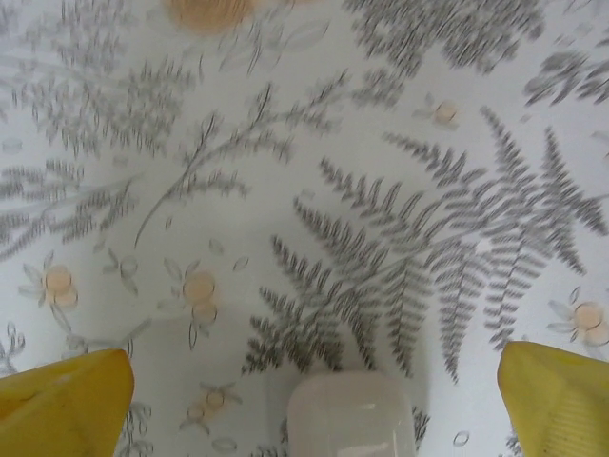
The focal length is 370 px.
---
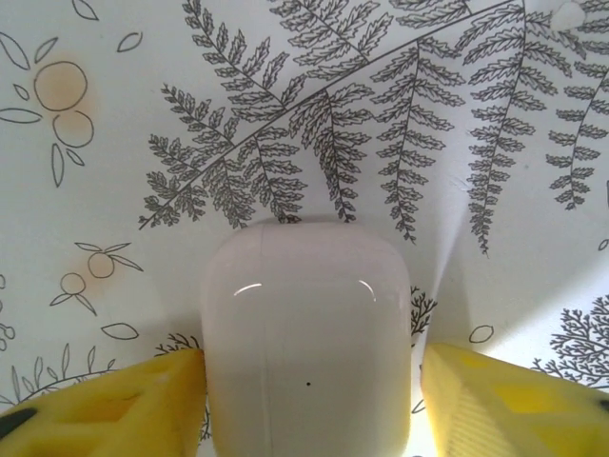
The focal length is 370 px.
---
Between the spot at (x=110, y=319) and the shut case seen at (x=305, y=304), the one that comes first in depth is the shut case seen at (x=305, y=304).
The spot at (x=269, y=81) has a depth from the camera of 9 centimetres.
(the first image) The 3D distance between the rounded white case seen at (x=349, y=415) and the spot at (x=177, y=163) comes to 12 centimetres.
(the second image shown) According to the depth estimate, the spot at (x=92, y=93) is 9 centimetres from the camera.
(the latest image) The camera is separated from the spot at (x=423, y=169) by 9 centimetres.
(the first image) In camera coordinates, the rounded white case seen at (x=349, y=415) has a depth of 13 centimetres.
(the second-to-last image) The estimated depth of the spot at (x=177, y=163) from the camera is 16 centimetres.
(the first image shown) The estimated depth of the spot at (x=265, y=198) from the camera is 15 centimetres.
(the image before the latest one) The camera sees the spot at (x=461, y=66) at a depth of 16 centimetres.
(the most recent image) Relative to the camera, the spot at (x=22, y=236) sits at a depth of 9 centimetres.
